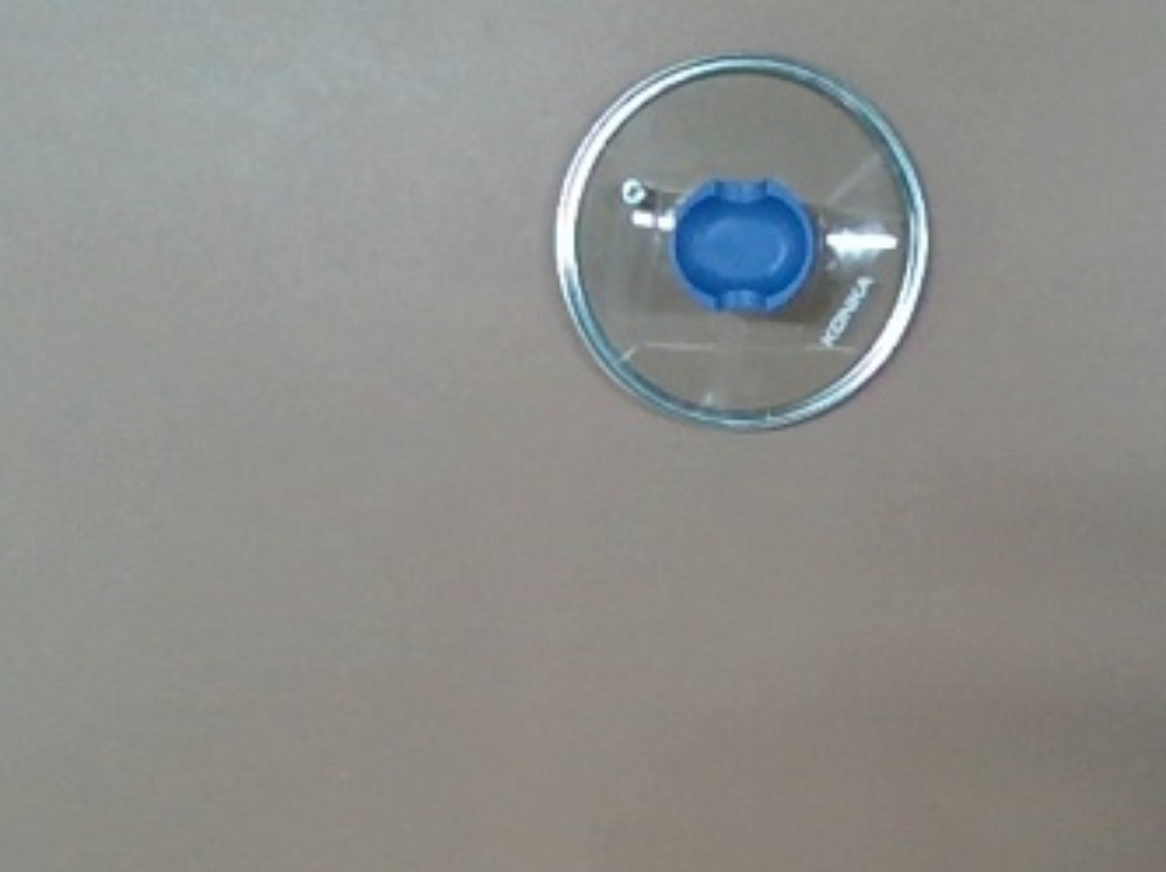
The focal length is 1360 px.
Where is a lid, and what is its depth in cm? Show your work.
Pixel: (744, 211)
Endpoints: (742, 57), (742, 428)
Apparent size = 428 - 57 = 371 px
Physical size ≈ 17.0 cm
Distance = focal length × physical size / apparent size = 1360 × 17.0 / 371 = 62.3 cm
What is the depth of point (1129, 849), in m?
0.700
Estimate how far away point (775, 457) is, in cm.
66.0
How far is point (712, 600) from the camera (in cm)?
67.6
